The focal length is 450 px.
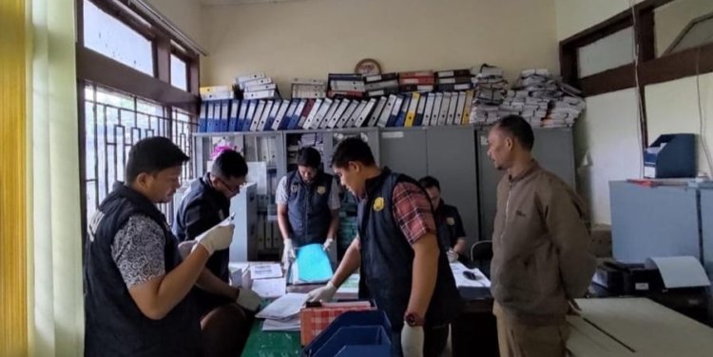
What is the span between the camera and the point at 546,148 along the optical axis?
4035 mm

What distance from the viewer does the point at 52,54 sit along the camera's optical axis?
4.77 ft

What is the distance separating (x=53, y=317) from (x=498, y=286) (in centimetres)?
155

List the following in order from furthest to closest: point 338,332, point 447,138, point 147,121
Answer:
point 447,138
point 147,121
point 338,332

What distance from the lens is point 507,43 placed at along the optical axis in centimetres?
435

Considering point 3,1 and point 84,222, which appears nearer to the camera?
point 3,1

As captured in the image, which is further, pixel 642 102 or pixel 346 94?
pixel 346 94

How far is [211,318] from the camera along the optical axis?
5.95 feet

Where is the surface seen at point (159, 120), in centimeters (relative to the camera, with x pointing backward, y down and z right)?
(-342, -44, -148)

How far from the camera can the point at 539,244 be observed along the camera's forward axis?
171cm

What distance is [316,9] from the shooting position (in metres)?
4.41

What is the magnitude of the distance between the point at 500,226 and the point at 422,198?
1.65 feet

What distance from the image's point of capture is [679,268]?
6.51 feet

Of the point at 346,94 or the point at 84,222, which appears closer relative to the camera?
the point at 84,222

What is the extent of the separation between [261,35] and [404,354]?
12.0 feet

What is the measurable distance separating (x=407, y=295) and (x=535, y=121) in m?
2.90

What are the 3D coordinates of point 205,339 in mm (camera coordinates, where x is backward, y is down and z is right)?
(-1759, 622, -583)

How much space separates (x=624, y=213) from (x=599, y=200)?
149cm

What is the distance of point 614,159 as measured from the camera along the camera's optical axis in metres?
3.70

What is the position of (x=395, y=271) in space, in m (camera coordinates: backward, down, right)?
(-1.62, 0.33, 0.14)

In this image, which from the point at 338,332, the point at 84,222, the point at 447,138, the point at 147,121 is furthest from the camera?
the point at 447,138

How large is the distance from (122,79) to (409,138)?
2.30 m

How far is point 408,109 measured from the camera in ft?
13.2
